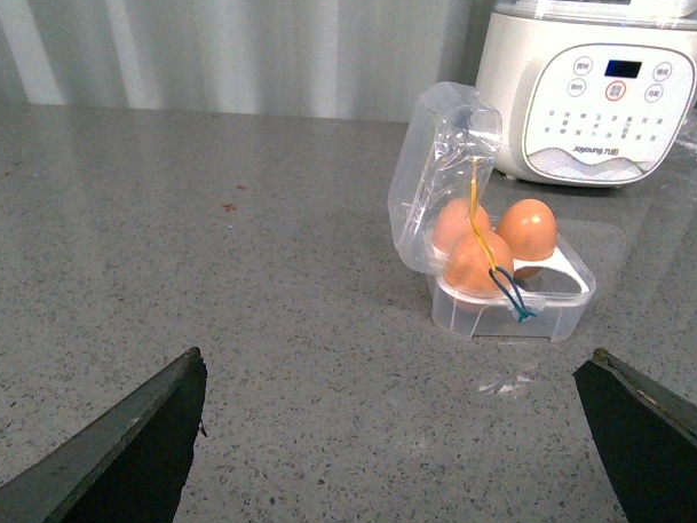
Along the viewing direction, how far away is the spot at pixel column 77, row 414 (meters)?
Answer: 0.223 m
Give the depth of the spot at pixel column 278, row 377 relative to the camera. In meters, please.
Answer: 0.249 m
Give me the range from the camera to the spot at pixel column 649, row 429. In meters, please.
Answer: 0.079 m
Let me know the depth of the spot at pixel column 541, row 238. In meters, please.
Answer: 0.296 m
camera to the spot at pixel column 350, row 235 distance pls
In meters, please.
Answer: 0.394 m
